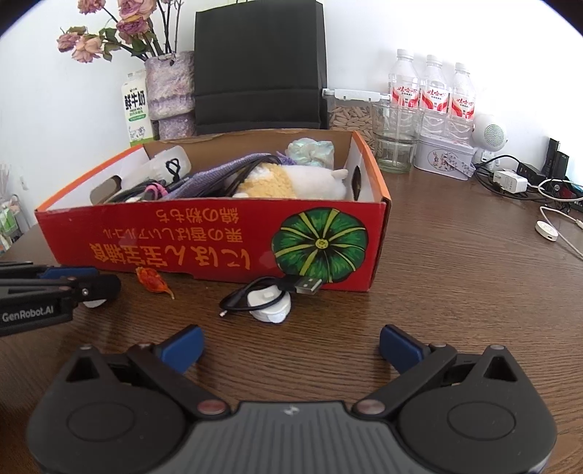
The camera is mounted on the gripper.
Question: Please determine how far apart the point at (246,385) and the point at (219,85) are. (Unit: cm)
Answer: That's roughly 52 cm.

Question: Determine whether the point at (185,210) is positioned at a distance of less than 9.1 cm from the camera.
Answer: no

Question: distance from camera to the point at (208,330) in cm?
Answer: Depth: 17 cm.

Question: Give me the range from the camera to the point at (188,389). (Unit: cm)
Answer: About 6 cm from the camera.

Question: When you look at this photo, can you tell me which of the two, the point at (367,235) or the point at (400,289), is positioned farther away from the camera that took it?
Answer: The point at (400,289).

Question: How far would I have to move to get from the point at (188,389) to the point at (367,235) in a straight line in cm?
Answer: It's about 13 cm.

